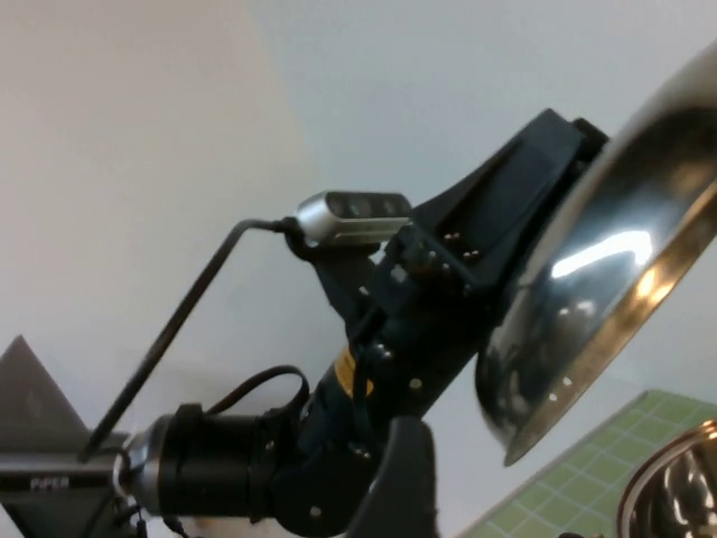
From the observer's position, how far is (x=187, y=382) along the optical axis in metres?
1.130

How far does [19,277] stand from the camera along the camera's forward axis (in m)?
1.017

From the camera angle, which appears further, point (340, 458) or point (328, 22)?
point (328, 22)

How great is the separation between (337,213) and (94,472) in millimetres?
196

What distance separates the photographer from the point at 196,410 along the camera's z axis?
37.8 centimetres

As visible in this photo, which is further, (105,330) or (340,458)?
(105,330)

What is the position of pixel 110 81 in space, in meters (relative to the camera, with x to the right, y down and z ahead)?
(-0.366, -0.301, 1.020)

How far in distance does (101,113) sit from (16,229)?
8.27 inches

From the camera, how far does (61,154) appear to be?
1.006 meters

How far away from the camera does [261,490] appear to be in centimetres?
35.6

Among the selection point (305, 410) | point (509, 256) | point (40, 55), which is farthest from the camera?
point (40, 55)

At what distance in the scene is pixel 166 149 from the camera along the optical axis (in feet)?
3.503

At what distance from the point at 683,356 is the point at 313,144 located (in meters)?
0.689

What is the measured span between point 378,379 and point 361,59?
0.760 m

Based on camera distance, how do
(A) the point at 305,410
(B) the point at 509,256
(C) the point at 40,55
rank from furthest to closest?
(C) the point at 40,55 > (A) the point at 305,410 > (B) the point at 509,256

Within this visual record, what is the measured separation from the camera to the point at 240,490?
356 millimetres

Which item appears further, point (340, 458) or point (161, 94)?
point (161, 94)

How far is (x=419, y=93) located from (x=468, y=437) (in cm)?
49.3

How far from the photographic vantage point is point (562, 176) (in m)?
0.285

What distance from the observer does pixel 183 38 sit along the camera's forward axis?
1.064 m

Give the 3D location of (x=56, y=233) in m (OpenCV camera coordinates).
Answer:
(-0.447, -0.075, 1.023)

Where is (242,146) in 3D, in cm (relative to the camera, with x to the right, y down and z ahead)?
(-18.8, -22.7, 112.4)

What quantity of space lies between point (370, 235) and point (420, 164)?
66.3 cm
